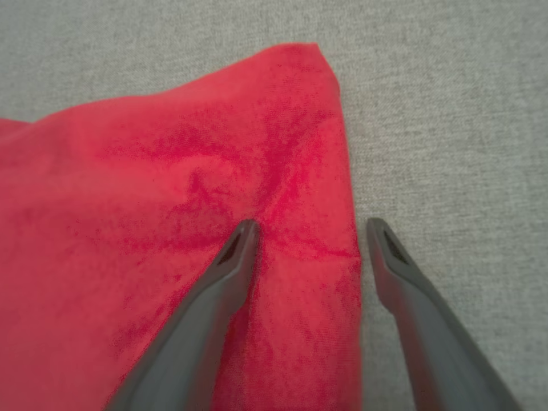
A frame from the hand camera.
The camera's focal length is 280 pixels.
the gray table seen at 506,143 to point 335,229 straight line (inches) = 2.7
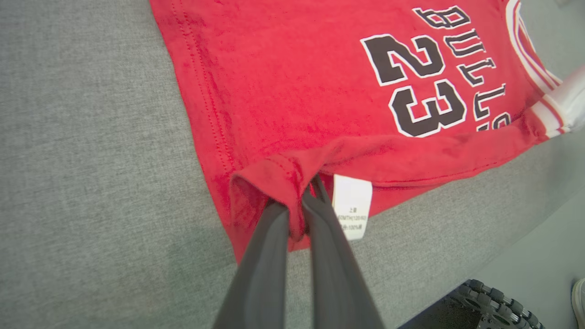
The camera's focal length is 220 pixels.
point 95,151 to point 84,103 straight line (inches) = 1.1
